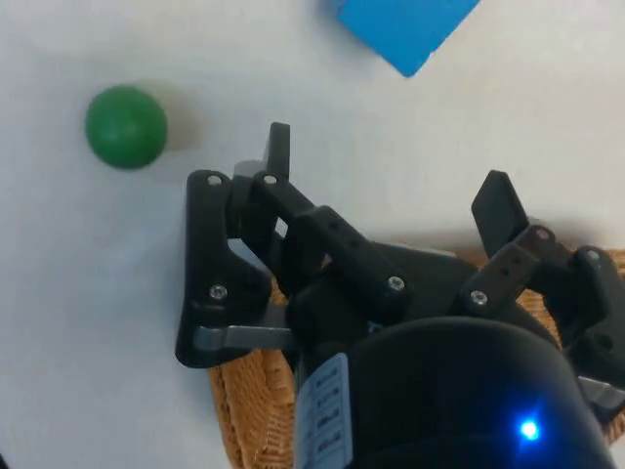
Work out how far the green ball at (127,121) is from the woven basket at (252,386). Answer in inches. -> Close to 8.6 in.
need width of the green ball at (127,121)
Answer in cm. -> That'd be about 4.0 cm.
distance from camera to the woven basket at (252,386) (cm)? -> Depth: 43.5 cm.
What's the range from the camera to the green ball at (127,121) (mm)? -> Maybe 303 mm.
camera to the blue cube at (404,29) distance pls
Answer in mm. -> Its depth is about 269 mm.
